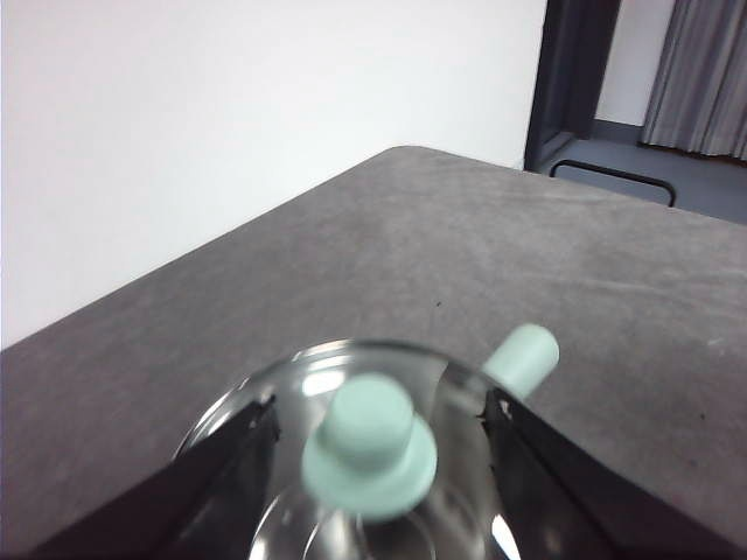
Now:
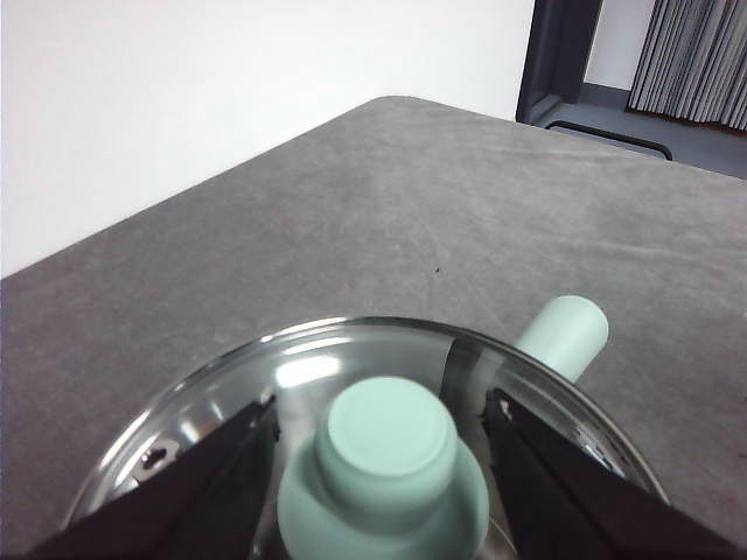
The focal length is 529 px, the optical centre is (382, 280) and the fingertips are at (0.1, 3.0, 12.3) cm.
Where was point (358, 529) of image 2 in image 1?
[351, 469]
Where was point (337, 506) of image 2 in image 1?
[338, 456]
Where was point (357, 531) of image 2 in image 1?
[351, 470]
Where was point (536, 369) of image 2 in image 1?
[490, 383]
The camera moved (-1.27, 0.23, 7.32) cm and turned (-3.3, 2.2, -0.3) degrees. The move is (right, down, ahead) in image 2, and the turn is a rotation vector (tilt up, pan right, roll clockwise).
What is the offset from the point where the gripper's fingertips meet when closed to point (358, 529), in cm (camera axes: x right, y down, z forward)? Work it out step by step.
Same point in image 1: (351, 469)
Lens distortion: small
Without the rotation = (351, 469) rotated by (3.3, -2.2, 0.3) degrees = (330, 436)
Shift in y = 436 - 529 = -93 px
Pixels from centre = 436 - 280 = 156 px
Depth = (focal length * move down - pixels from centre * move ahead) / shift = (529 * 0.23 - 156 * 7.32) / (-93) = (121.67 - 1141.92) / (-93) = -1020.25 / (-93) = 11.0 cm
Right of the camera = (x - centre x) * depth / focal length = (358 - 382) * 11.0 / 529 = -0.5 cm
Down from the camera = (y - centre y) * depth / focal length = (529 - 280) * 11.0 / 529 = 5.2 cm
From the fingertips = (right, down, depth) - fingertips = (-0.5, 5.2, 11.0) - (0.1, 3.0, 12.3) = (-0.6, 2.2, -1.3) cm
Between the fingers? maybe
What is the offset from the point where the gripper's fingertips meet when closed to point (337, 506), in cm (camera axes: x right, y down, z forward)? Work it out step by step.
Same point in image 1: (338, 456)
Lens distortion: small
Without the rotation = (338, 456) rotated by (3.3, -2.2, 0.3) degrees = (318, 423)
Shift in y = 423 - 506 = -83 px
Pixels from centre = 423 - 280 = 143 px
Depth = (focal length * move down - pixels from centre * move ahead) / shift = (529 * 0.23 - 143 * 7.32) / (-83) = (121.67 - 1046.76) / (-83) = -925.09 / (-83) = 11.1 cm
Right of the camera = (x - centre x) * depth / focal length = (337 - 382) * 11.1 / 529 = -0.9 cm
Down from the camera = (y - centre y) * depth / focal length = (506 - 280) * 11.1 / 529 = 4.7 cm
From the fingertips = (right, down, depth) - fingertips = (-0.9, 4.7, 11.1) - (0.1, 3.0, 12.3) = (-1.0, 1.7, -1.2) cm
Between the fingers? maybe
